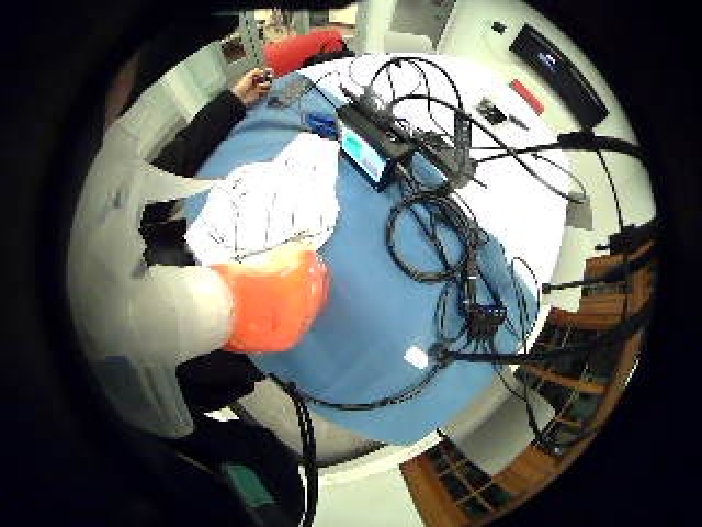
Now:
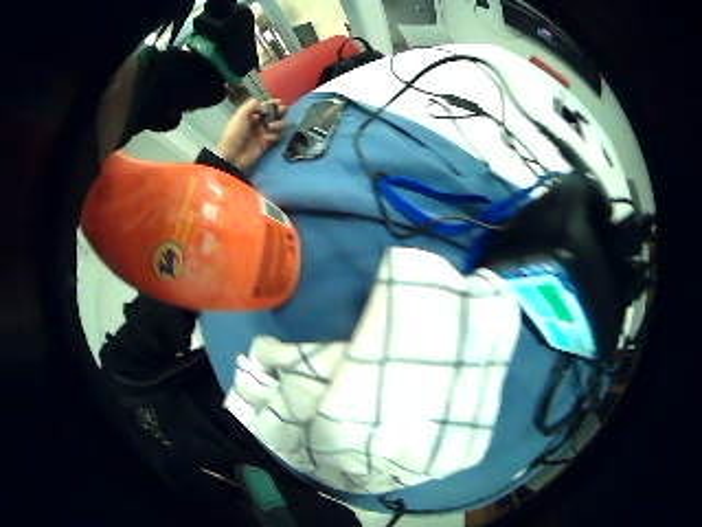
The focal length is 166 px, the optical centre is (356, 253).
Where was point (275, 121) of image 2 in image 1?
[265, 82]
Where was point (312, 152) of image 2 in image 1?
[282, 105]
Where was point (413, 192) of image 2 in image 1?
[316, 121]
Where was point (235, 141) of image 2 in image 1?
[242, 90]
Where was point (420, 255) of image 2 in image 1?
[307, 133]
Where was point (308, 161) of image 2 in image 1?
[277, 108]
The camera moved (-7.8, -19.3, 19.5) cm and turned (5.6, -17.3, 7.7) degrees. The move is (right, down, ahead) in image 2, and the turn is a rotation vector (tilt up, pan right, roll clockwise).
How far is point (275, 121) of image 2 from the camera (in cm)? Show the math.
Match in image 1: (265, 82)
Lens distortion: too large to triangulate
Depth by eye ≈ 18.6 cm
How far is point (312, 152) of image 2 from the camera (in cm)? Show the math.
Match in image 1: (282, 105)
Lens distortion: too large to triangulate
Depth by eye ≈ 18.8 cm
